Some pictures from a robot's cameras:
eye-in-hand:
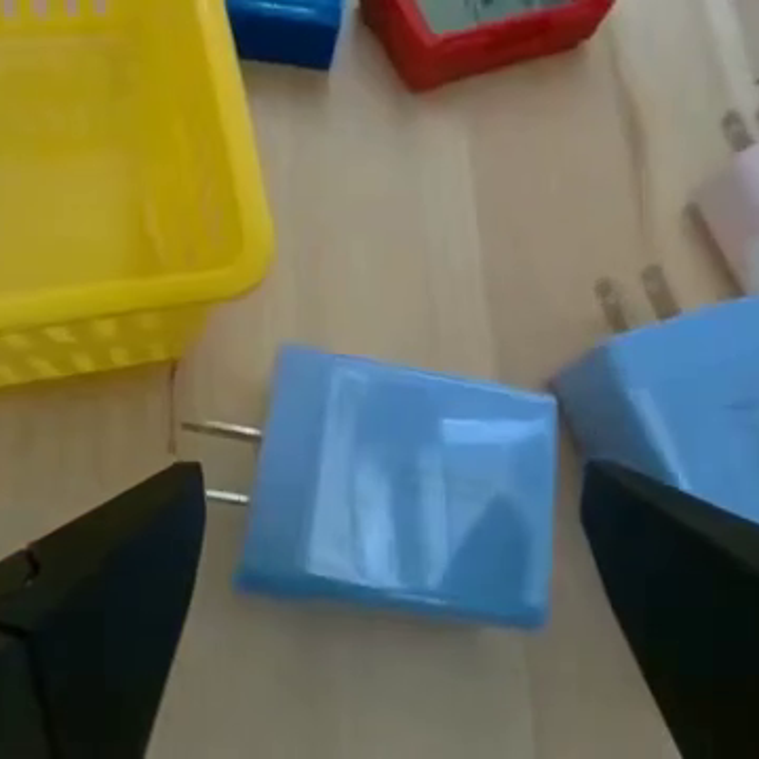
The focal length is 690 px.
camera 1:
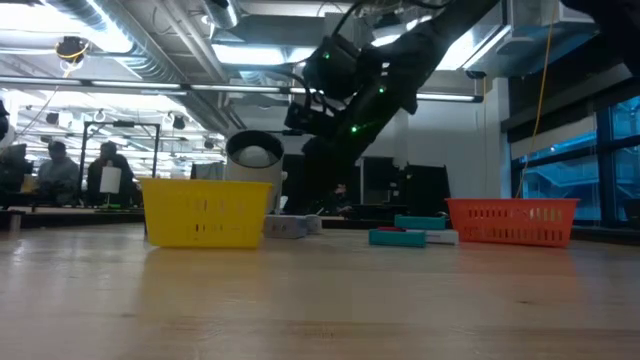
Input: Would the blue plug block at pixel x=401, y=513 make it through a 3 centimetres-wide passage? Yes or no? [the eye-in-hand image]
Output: No.
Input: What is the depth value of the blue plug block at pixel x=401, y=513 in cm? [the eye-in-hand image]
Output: The blue plug block at pixel x=401, y=513 sits about 12.2 centimetres away.
